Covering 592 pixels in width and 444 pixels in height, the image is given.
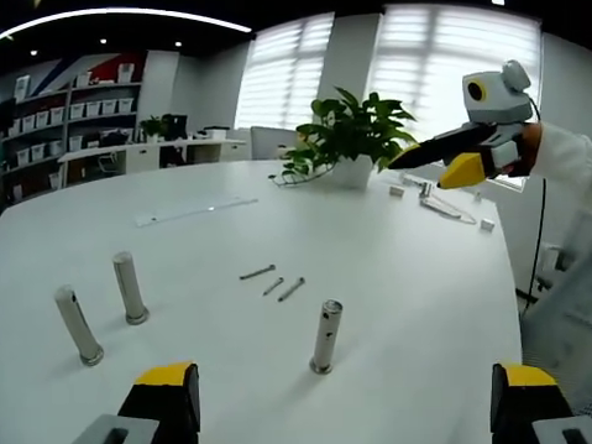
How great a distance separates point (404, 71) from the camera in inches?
84.93

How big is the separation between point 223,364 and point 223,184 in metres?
0.630

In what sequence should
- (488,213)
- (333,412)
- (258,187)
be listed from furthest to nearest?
(488,213), (258,187), (333,412)

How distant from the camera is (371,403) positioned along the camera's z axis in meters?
0.151

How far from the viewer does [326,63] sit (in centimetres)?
271.0

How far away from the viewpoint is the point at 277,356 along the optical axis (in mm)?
193

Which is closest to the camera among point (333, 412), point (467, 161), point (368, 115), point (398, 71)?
point (333, 412)

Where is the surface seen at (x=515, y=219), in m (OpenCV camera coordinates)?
(1.853, -0.085, 1.657)

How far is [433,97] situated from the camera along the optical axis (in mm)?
2028

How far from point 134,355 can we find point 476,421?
28.4cm

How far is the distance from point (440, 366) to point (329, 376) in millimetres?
105

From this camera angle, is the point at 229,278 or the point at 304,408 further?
the point at 229,278

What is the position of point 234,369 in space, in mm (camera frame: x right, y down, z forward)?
(-52, 111, 176)

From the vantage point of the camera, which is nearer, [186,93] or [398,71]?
[398,71]

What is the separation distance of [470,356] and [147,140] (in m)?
3.468

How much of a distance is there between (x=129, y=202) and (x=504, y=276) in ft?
2.722

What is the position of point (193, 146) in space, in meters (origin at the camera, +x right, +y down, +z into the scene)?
(-1.508, -1.108, 3.496)

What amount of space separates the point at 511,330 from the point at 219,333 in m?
0.339

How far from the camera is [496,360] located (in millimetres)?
181

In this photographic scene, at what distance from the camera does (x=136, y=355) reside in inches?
6.63

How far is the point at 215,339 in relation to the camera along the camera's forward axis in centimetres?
20.3

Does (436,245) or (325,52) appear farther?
(325,52)

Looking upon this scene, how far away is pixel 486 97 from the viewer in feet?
0.671
